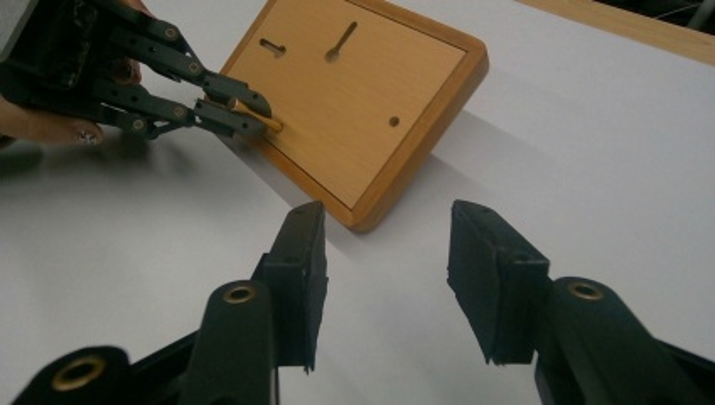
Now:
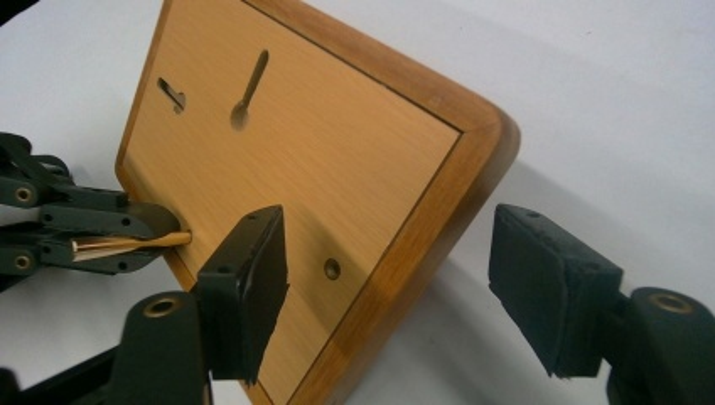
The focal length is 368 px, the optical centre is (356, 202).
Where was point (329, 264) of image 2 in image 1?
[393, 119]
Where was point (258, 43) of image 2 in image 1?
[349, 18]
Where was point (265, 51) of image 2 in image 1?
[354, 22]
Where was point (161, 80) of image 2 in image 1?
[262, 40]
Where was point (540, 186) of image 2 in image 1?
[491, 129]
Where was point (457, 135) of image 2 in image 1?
[465, 53]
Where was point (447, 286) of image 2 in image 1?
[440, 172]
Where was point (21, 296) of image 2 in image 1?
[107, 178]
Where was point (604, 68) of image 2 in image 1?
[523, 79]
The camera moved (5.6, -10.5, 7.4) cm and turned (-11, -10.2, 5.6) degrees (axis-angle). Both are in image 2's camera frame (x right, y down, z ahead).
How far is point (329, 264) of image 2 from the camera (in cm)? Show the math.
In image 1: (393, 119)
Lens distortion: small
With the camera's turn undone = (393, 119) rotated by (11, 10.2, -5.6) degrees = (453, 29)
Parallax in y = 29 - 264 = -235 px
Pixels from centre = 29 - 202 = -173 px
Depth = (focal length × move down - pixels from centre × move ahead) / parallax = (368 × (-10.5) - (-173) × 7.4) / (-235) = (-3864 - (-1280.2)) / (-235) = -2583.8 / (-235) = 11.0 cm
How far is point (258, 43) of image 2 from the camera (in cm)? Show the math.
In image 1: (349, 18)
Lens distortion: small
With the camera's turn undone = (349, 18) rotated by (11, 10.2, -5.6) degrees = (394, -85)
Parallax in x = 394 - 258 = 136 px
Pixels from centre = 394 - 356 = 38 px
Depth = (focal length × move right - pixels from centre × move ahead) / parallax = (368 × 5.6 - 38 × 7.4) / 136 = (2060.8 - 281.2) / 136 = 1779.6 / 136 = 13.1 cm
